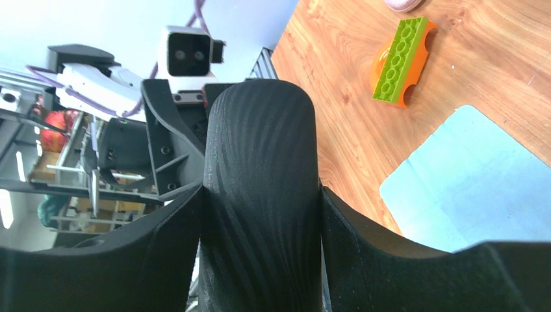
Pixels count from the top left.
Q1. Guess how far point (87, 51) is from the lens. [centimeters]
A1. Roughly 43.1 cm from the viewpoint.

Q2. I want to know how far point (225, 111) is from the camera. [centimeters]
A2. Point (225, 111) sits about 14.4 cm away.

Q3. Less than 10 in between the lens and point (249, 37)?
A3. no

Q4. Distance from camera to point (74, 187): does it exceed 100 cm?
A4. yes

